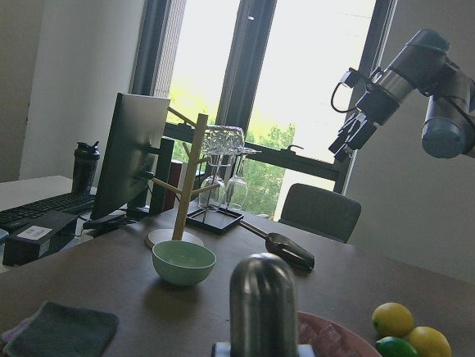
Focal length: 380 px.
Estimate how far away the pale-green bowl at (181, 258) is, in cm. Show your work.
Real size ≈ 12.8 cm
Edge pixels: (153, 263), (214, 263)
Apparent size = 214 - 153 = 61 px
Depth = focal length · real size / apparent size = 380 · 12.8 / 61 = 79.7 cm
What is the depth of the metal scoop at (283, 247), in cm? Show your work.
Real size ≈ 23.3 cm
Edge pixels: (239, 224), (314, 263)
Apparent size = √((314 - 239)² + (263 - 224)²) = 85 px
Depth = focal length · real size / apparent size = 380 · 23.3 / 85 = 104.2 cm
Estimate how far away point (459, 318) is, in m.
0.92
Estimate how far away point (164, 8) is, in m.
3.02
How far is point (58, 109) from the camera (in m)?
2.35
